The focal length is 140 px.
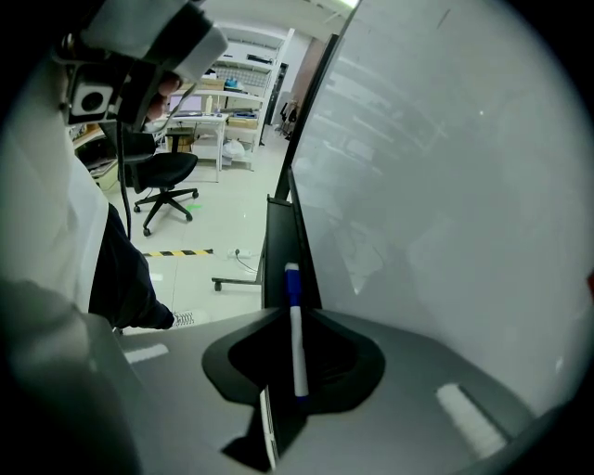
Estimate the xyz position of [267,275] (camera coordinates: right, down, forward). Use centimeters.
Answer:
(-2.9, 3.7, 13.2)

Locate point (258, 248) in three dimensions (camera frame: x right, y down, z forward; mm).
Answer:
(-309, 87, 1088)

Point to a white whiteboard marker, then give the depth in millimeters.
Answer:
[298,344], 97 millimeters

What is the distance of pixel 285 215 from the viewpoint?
0.634 ft

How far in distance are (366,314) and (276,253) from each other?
4.02 inches

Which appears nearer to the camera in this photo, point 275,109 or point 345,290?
point 345,290

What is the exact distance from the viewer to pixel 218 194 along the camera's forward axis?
4.441 ft

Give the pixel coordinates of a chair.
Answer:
(159, 171)

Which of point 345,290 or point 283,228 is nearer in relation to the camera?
point 345,290

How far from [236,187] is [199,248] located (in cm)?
88.0

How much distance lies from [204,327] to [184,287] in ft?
3.229

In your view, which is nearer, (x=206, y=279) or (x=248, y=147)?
(x=206, y=279)

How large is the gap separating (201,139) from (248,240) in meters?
1.562

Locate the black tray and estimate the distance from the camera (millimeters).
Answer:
[277, 250], 148 millimeters

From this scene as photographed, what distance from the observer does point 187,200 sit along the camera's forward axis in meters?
1.162

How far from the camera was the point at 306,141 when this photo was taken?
0.217m

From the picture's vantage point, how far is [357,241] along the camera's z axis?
82 millimetres

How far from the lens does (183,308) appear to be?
64.6 centimetres

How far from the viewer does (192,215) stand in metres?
1.080

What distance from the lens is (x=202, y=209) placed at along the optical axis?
1.161 m
